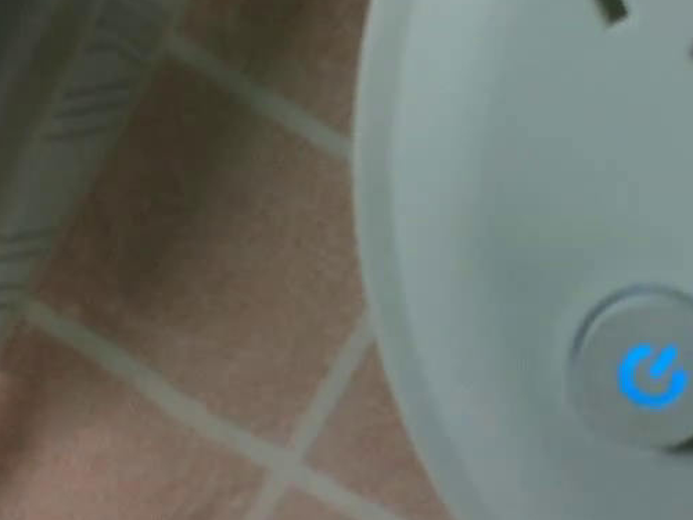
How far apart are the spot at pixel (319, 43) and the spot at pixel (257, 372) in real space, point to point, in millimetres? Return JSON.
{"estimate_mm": 43}
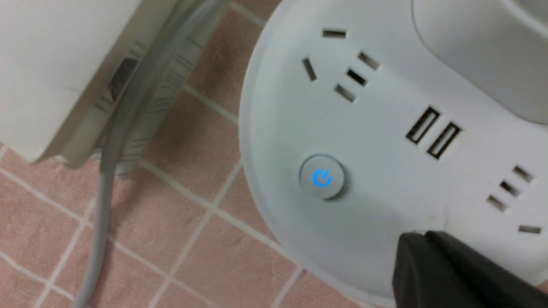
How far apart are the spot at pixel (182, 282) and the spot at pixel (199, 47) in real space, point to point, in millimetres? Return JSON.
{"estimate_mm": 108}
